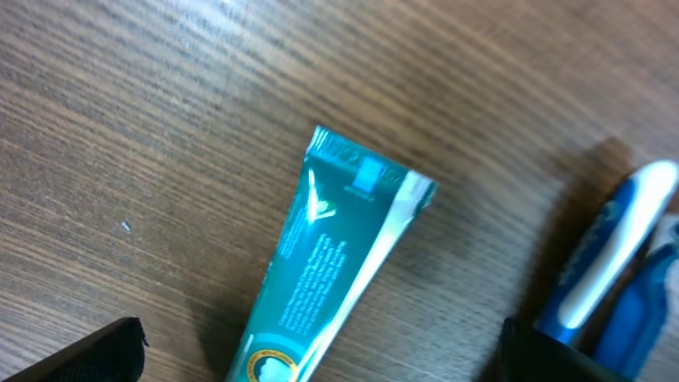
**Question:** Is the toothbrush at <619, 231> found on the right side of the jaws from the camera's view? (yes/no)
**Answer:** yes

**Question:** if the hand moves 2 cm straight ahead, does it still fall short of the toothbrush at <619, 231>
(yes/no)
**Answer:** no

